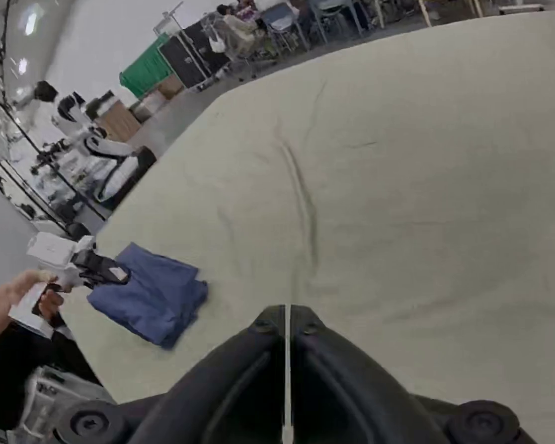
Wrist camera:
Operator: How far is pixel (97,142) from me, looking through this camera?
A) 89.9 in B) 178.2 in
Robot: A) 89.9 in
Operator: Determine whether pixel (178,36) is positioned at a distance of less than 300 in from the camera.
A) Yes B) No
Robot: A) Yes
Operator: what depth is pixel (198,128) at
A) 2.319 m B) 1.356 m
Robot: B) 1.356 m
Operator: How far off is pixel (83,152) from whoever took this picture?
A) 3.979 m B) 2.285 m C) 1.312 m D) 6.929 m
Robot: B) 2.285 m
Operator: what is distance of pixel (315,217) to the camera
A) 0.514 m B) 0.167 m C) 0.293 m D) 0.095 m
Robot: A) 0.514 m
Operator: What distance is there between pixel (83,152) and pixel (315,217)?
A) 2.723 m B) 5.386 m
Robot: A) 2.723 m
